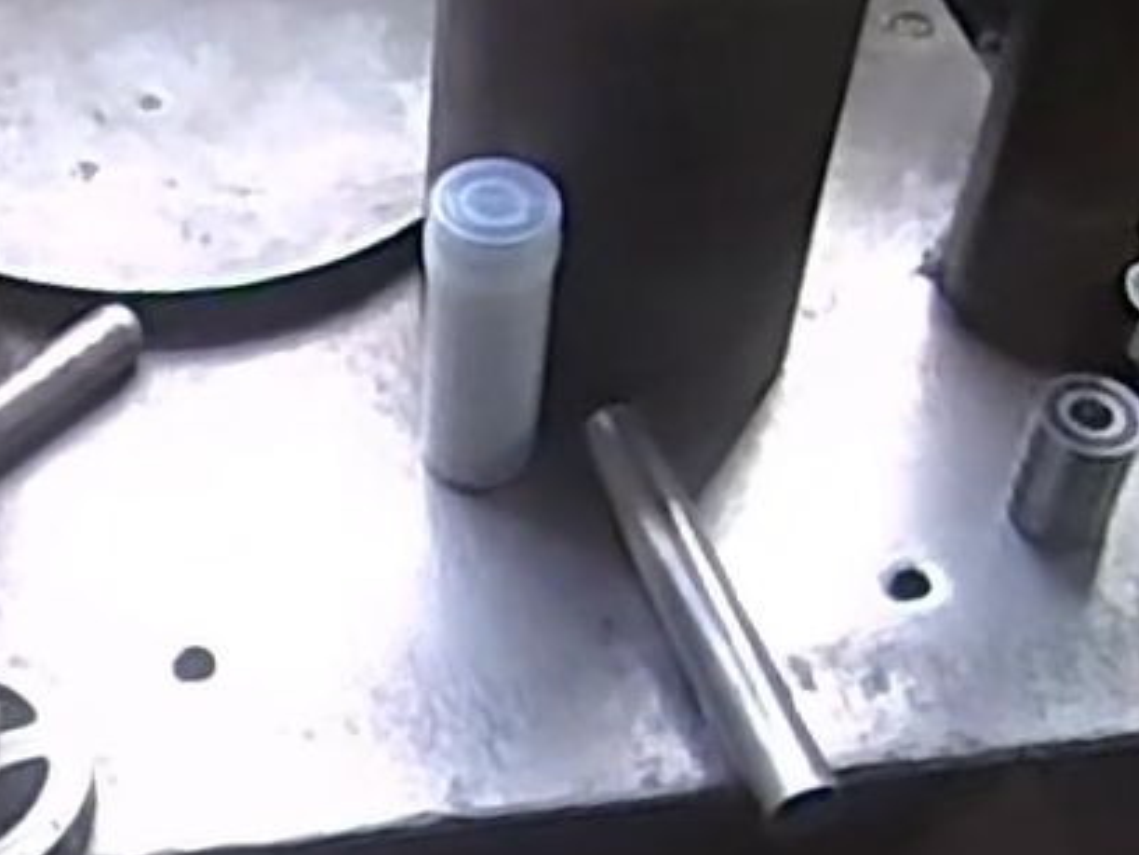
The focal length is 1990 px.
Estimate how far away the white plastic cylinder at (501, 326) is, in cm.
62.2
